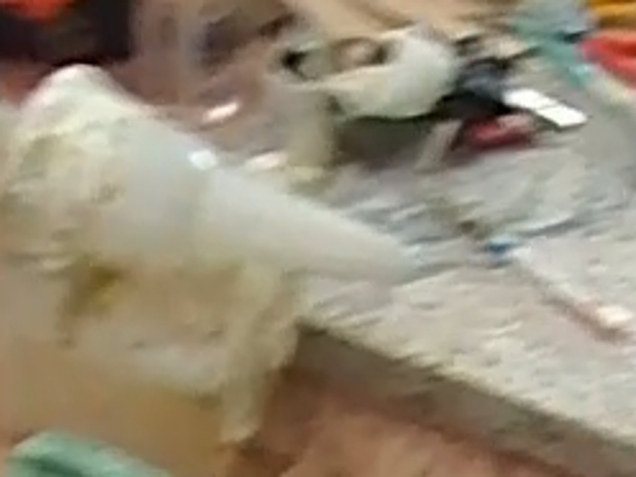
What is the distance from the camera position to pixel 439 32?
0.886 m

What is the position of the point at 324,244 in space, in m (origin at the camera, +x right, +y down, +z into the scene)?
(0.003, 0.003, 0.658)

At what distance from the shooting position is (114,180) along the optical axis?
655mm

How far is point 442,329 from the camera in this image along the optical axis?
2.554ft

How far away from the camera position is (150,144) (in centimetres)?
66.5

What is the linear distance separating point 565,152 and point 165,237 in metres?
0.307

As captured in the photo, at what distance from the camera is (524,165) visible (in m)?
0.863

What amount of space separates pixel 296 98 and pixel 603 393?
25.2cm

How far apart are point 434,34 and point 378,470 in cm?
26.3

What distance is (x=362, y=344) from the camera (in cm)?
78.1

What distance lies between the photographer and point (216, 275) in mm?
678

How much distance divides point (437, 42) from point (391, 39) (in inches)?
1.28

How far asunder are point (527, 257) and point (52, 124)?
29.6 centimetres

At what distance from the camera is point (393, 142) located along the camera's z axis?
857 mm

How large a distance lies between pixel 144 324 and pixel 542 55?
349 millimetres

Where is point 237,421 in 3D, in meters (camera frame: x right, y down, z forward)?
(-0.040, 0.092, 0.737)

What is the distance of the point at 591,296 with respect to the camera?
80.3cm

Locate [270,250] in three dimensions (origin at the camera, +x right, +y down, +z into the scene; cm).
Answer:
(-2.1, 0.5, 66.7)
